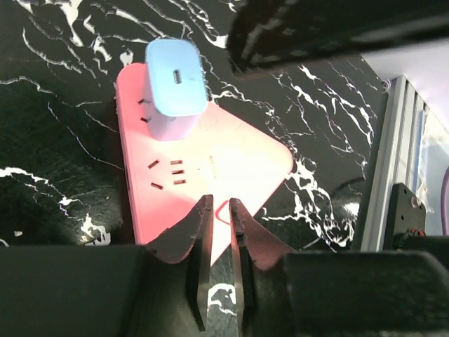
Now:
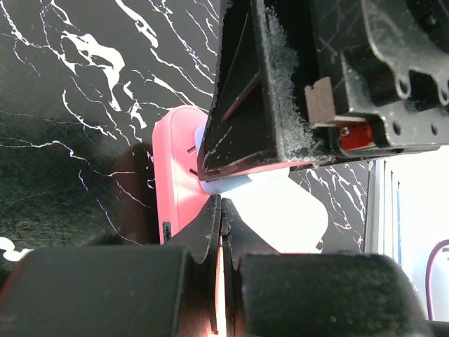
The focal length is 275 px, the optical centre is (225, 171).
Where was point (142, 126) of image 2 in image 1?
[107, 59]
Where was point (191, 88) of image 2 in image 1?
[157, 17]
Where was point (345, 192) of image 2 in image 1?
[348, 115]
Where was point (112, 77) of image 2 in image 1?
[70, 13]
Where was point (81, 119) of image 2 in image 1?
[43, 56]
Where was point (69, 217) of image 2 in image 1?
[43, 142]
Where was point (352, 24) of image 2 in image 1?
out of view
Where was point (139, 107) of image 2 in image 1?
[101, 41]
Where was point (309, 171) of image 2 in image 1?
[301, 94]
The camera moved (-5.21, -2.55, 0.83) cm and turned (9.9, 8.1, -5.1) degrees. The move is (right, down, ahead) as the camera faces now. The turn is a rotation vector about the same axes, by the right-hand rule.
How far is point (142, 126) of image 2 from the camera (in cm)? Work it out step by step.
In image 1: (107, 59)
Lens distortion: small
With the camera's turn undone = (107, 59) rotated by (-9.9, -8.1, 5.1) degrees = (75, 94)
Disparity in x = 75 - 142 = -67 px
Pixels from centre = 75 - 225 = -150 px
Depth = (focal length · move right - pixels from centre · move ahead) / disparity = (275 · (-5.21) - (-150) · 0.83) / (-67) = (-1432.75 - (-124.5)) / (-67) = -1308.25 / (-67) = 19.5 cm
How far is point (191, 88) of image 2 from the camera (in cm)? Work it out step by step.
In image 1: (157, 17)
Lens distortion: small
With the camera's turn undone = (157, 17) rotated by (-9.9, -8.1, 5.1) degrees = (133, 63)
Disparity in x = 133 - 191 = -58 px
Pixels from centre = 133 - 225 = -92 px
Depth = (focal length · move right - pixels from centre · move ahead) / disparity = (275 · (-5.21) - (-92) · 0.83) / (-58) = (-1432.75 - (-76.36)) / (-58) = -1356.39 / (-58) = 23.4 cm
